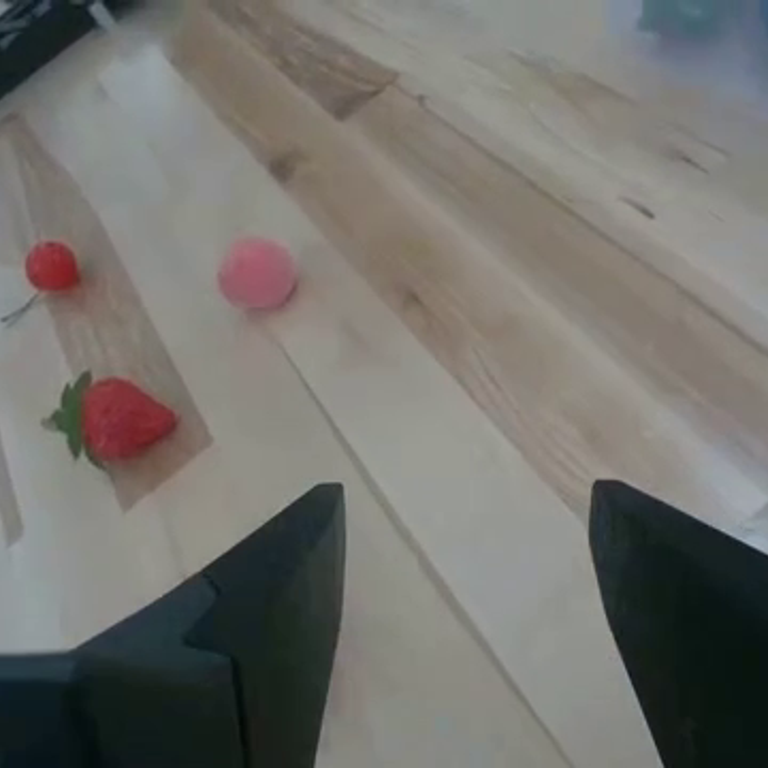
Does the strawberry near 114,419 sit on the left-hand side of the gripper in this picture?
Answer: yes
Determine if the end effector, advanced 20 centimetres along its pointing direction, would still be short of the strawberry near 114,419.
Answer: no
